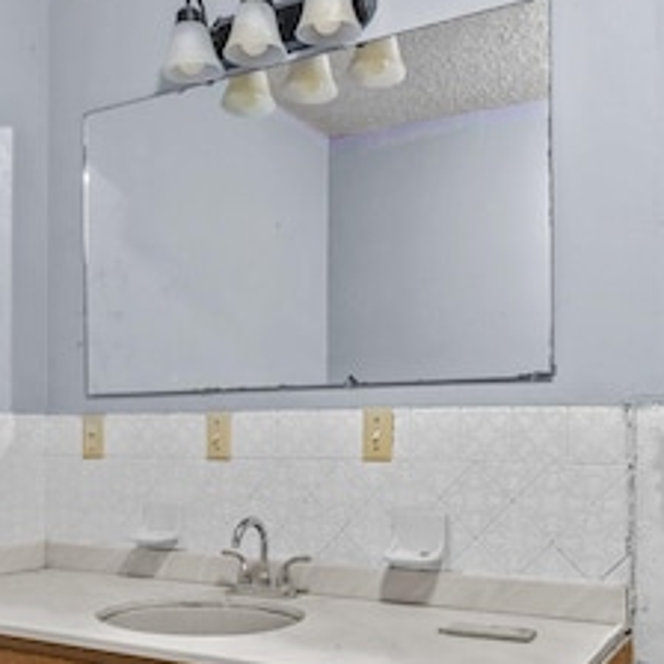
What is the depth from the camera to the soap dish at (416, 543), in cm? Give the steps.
Opposite edges: (389, 539), (448, 539)
Physical size parallel to the image plane ≈ 12.5 cm
Size in the image = 448 - 389 = 59 px
Focal length ≈ 880 px
Depth = focal length * physical size / size in the image = 880 * 12.5 / 59 = 186.4 cm
